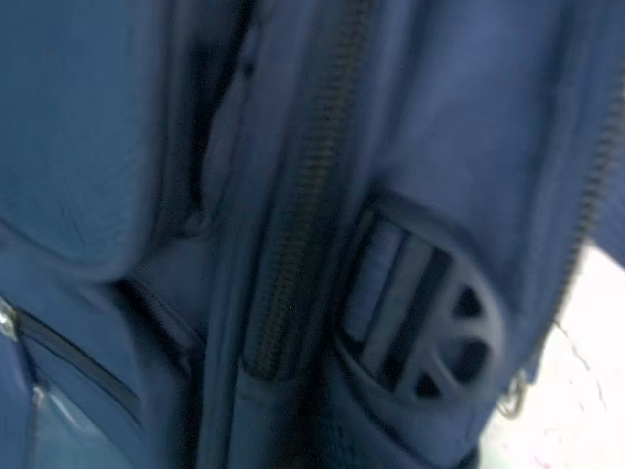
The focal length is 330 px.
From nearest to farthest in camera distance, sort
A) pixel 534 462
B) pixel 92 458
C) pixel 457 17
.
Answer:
1. pixel 457 17
2. pixel 534 462
3. pixel 92 458

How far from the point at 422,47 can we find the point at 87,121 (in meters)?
0.068

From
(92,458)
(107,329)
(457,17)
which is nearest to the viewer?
(457,17)

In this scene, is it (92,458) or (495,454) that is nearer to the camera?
(495,454)

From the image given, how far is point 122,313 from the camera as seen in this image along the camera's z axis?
103 millimetres

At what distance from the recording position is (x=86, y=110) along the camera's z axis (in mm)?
76

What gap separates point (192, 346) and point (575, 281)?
103mm

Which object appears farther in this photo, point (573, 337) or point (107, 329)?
point (107, 329)

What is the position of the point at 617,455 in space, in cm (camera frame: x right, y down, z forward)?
(7.9, 5.3, 7.0)

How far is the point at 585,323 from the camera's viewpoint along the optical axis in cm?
7.0

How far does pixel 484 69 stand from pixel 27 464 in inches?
8.72

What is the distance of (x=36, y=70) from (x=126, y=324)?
0.060 m

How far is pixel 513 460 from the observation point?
84mm

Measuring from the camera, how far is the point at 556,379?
75mm

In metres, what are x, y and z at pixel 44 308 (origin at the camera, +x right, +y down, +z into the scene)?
(-0.092, 0.025, 0.128)

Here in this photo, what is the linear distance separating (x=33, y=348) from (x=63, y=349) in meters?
0.019

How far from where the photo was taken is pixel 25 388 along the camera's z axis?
0.141 m

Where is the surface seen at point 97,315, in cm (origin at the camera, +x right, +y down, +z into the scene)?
(-6.4, 2.4, 11.0)

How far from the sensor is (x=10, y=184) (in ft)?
0.319

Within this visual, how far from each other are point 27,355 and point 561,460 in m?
0.186

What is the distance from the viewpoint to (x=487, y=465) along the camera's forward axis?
0.089 meters

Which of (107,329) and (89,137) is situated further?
(107,329)

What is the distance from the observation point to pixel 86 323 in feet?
0.378
